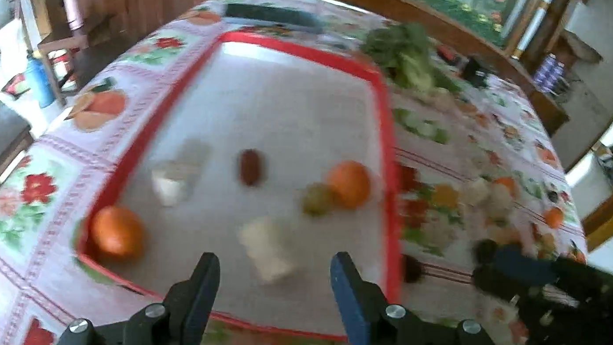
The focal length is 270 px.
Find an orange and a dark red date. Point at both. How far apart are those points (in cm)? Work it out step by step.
Orange: pixel (349, 178), depth ≈ 19.2 cm
Dark red date: pixel (251, 167), depth ≈ 20.0 cm
Offset across the image ≈ 7.2 cm
Depth offset = 20.0 − 19.2 = 0.8 cm
Total distance = √(offset across the image² + depth offset²) = √(7.2² + 0.8²) = 7.2 cm
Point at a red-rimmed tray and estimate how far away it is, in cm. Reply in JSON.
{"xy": [388, 132], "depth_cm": 23.0}
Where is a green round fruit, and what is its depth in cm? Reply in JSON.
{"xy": [318, 198], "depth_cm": 19.0}
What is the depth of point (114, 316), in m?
0.140
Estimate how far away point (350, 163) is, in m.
0.197
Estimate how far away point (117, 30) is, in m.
1.076
